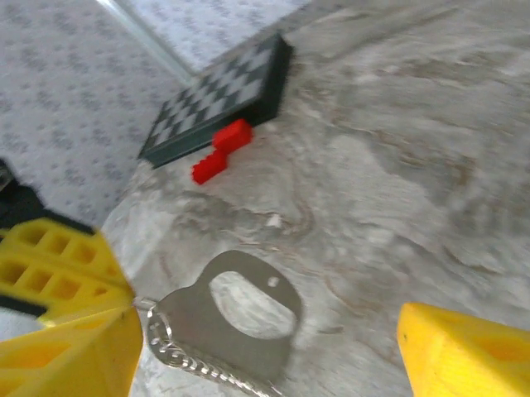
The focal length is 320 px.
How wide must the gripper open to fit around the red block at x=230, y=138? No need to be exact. approximately 4 cm
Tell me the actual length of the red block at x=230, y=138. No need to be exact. approximately 7 cm
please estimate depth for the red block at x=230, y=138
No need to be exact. approximately 51 cm
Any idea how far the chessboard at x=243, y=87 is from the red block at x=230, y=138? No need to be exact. approximately 10 cm
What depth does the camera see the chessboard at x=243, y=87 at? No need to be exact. approximately 54 cm
